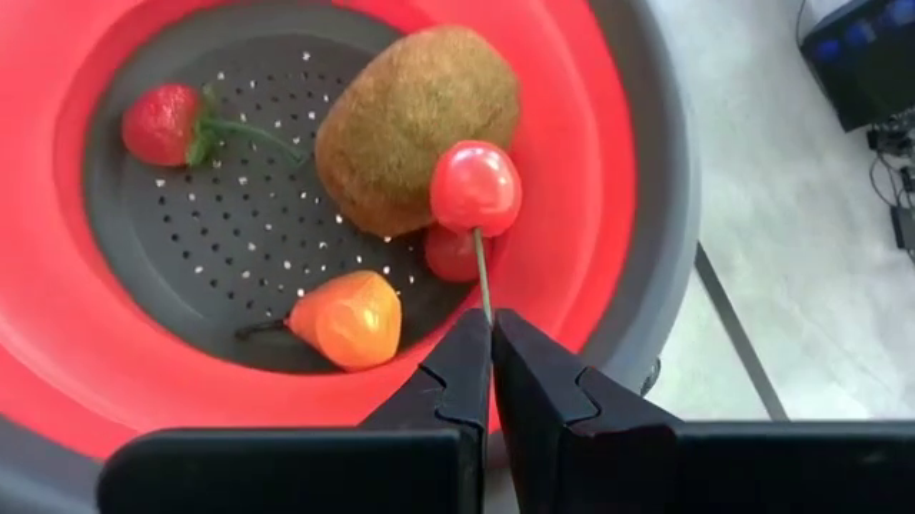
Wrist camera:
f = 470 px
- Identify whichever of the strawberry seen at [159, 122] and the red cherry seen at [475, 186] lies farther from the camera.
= strawberry
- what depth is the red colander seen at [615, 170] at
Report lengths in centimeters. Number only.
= 14.8
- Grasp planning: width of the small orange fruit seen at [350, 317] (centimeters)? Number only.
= 3.4
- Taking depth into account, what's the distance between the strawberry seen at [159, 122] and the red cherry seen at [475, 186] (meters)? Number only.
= 0.103
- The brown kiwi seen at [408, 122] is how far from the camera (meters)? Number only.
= 0.130
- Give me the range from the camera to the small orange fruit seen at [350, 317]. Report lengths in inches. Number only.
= 5.6
